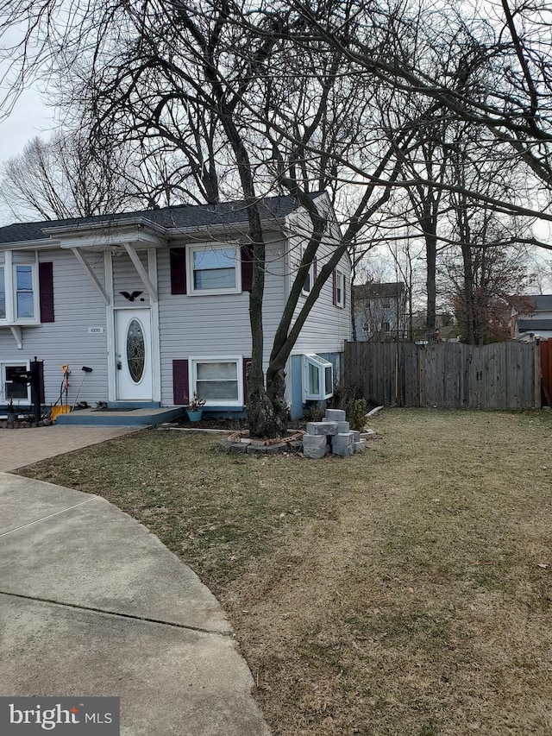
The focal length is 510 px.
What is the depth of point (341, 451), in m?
6.824
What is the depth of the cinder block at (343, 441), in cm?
682.8
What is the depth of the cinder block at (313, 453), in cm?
677.7
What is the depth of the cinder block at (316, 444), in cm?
681.2
